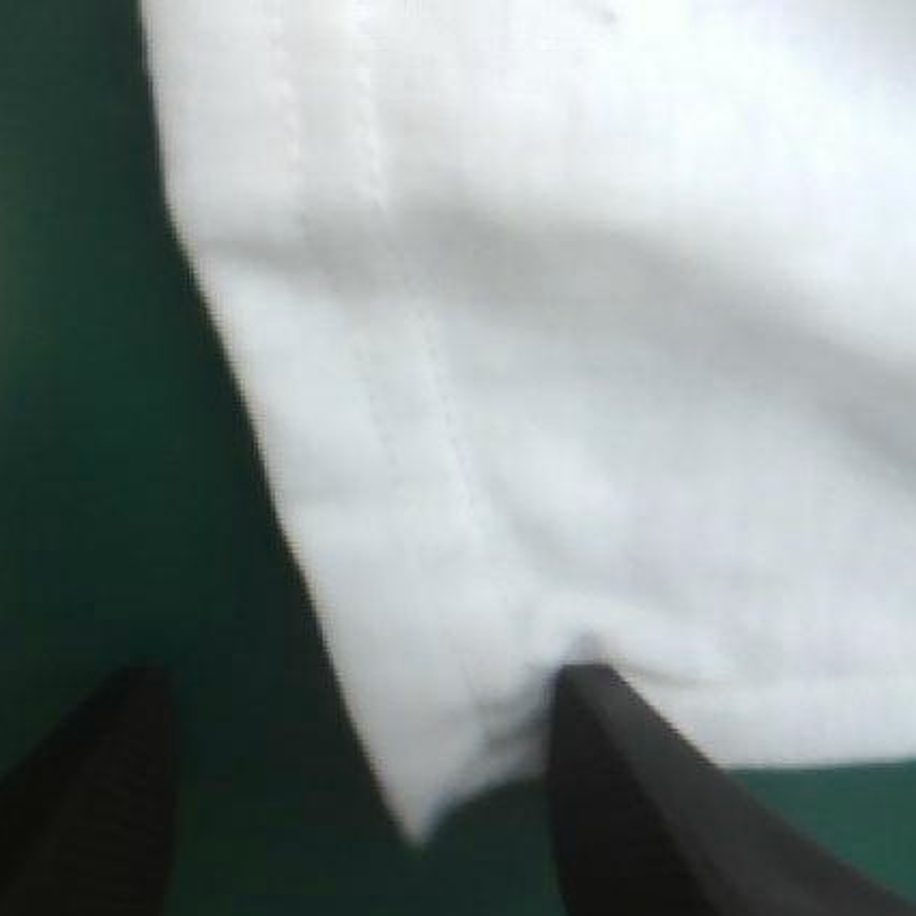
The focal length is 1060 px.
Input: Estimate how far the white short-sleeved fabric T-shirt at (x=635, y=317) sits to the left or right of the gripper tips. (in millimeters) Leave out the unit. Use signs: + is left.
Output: -26
